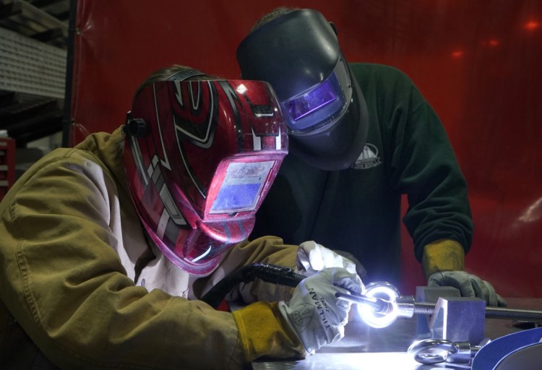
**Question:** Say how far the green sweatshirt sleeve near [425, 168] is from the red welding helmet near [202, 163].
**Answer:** ~0.73 meters

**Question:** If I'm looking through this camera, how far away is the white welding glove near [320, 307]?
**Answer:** It's roughly 1.52 meters from the lens.

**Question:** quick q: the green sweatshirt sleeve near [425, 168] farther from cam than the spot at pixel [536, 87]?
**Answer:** No.

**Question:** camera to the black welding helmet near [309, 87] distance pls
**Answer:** Somewhere near 1.94 meters.

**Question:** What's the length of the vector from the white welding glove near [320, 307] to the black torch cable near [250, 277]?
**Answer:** Roughly 0.28 meters in a straight line.

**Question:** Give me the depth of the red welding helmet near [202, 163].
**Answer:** It's 1.59 meters away.

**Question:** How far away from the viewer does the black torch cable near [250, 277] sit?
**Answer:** It's roughly 1.78 meters from the lens.

